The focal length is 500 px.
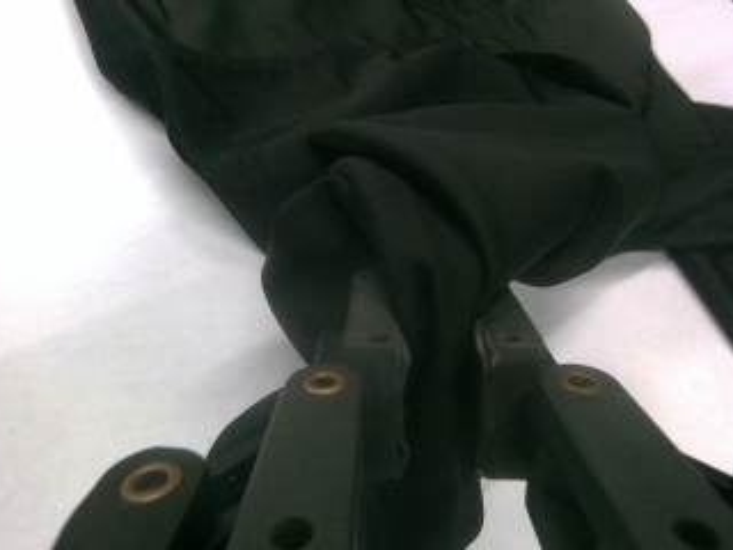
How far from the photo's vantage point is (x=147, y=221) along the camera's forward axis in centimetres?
16.7

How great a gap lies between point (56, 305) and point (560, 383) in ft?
0.46

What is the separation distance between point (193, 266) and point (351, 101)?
0.303 feet

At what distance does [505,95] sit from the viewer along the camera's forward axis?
0.789ft

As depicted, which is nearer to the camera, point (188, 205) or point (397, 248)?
point (397, 248)

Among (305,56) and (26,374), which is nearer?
(26,374)

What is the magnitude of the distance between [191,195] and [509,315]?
128mm

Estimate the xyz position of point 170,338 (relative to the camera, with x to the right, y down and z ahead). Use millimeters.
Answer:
(-59, 19, 151)

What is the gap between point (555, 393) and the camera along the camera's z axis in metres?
0.07

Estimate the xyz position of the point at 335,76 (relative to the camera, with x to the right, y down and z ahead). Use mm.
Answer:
(-13, -84, 210)

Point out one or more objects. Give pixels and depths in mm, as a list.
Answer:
- black garment (486, 147): 116 mm

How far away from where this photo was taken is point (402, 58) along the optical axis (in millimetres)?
228

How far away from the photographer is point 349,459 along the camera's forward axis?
57 mm

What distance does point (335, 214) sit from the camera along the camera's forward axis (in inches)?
4.48

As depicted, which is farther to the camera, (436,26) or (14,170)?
(436,26)

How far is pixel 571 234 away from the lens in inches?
5.22

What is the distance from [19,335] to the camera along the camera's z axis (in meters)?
0.14

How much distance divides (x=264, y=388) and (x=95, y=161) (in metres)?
0.10
